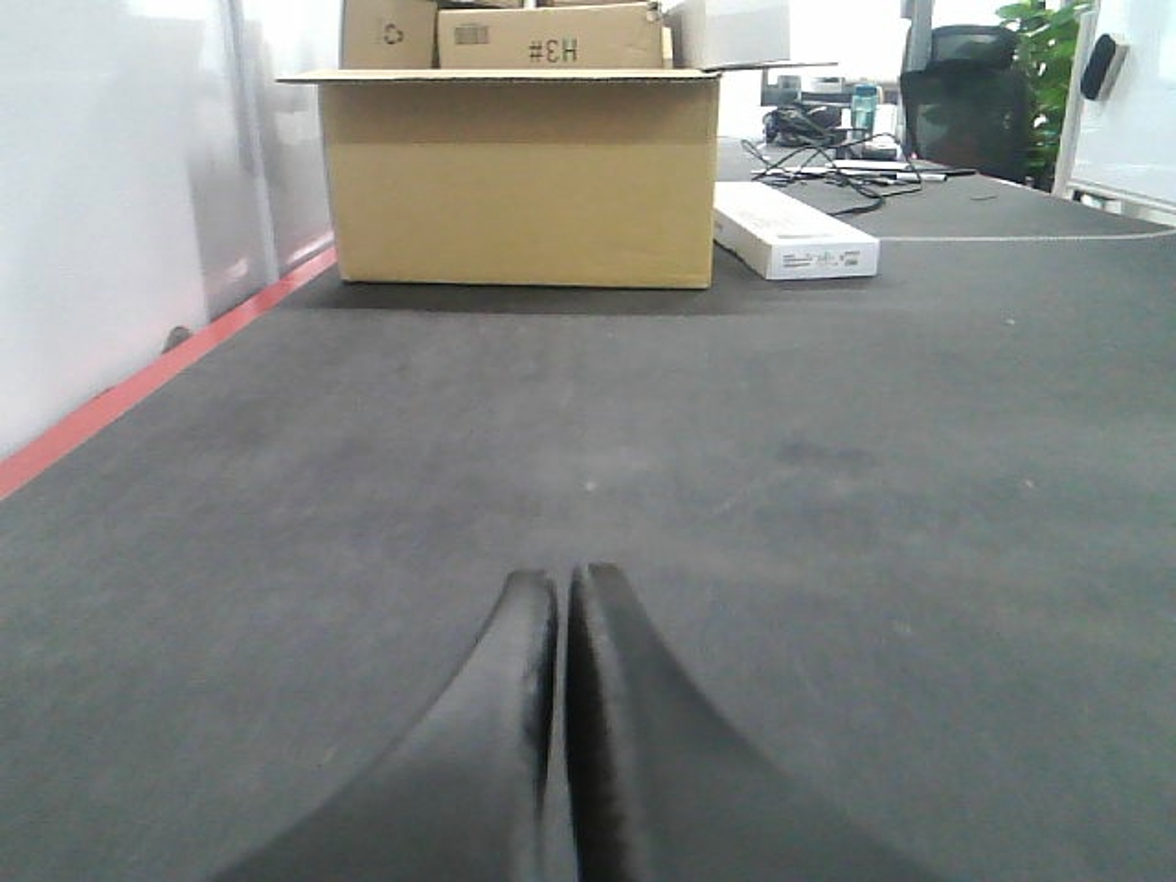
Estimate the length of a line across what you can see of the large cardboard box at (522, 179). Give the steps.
True span ≈ 43.9 cm
Opposite edges: (329, 179), (713, 179)
Span in pixels = 713 - 329 = 384 px
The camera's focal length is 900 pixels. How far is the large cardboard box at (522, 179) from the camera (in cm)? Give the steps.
Depth = focal length · true span / span in pixels = 900 · 43.9 / 384 = 102.9 cm
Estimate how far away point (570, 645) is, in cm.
10.3
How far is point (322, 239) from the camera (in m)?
1.364
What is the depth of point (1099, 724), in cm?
36.7
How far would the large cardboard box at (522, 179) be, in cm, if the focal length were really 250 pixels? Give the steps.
Depth = focal length · true span / span in pixels = 250 · 43.9 / 384 = 28.6 cm
